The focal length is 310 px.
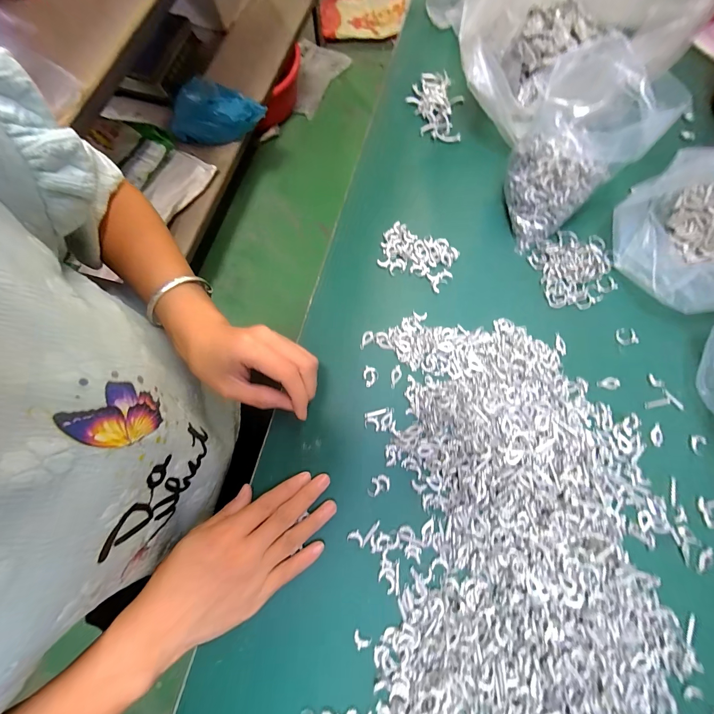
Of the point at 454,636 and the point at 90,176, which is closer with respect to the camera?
the point at 90,176

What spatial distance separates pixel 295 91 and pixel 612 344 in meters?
1.495

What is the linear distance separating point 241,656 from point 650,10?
63.8 centimetres

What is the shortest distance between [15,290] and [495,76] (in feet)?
1.434

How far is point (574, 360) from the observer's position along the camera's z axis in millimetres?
304

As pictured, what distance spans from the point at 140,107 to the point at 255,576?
4.930ft

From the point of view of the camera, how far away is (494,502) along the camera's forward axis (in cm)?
26.1

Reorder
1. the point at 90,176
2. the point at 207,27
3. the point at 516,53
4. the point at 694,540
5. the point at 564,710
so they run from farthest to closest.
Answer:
the point at 207,27 → the point at 516,53 → the point at 694,540 → the point at 564,710 → the point at 90,176

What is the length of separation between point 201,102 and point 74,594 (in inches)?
47.94

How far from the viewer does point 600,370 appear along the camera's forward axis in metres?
0.302

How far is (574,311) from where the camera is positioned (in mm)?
318

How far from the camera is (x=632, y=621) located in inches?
9.62

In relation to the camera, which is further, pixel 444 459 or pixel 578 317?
pixel 578 317

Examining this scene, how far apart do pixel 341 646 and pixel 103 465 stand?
22.0 centimetres

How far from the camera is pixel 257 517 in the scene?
0.248m

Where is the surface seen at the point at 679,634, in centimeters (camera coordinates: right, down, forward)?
(25.2, 21.8, 24.5)

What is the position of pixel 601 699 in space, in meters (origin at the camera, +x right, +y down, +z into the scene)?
(0.176, 0.247, 0.225)

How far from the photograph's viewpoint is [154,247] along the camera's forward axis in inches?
11.92

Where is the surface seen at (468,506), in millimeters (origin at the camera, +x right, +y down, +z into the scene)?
(95, 128, 268)

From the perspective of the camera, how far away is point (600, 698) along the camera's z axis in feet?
0.739

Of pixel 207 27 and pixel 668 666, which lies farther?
pixel 207 27

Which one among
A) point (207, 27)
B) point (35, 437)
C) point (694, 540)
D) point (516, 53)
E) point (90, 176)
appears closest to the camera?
point (35, 437)

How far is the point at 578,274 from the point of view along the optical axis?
0.318m
